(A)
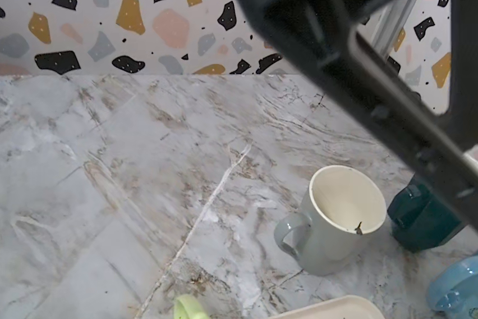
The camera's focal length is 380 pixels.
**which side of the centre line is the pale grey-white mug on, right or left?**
Right

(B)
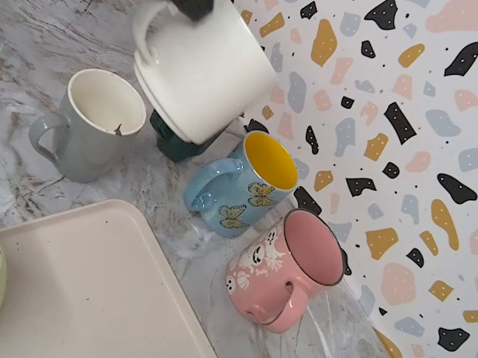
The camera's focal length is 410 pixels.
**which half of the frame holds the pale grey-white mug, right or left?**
Left

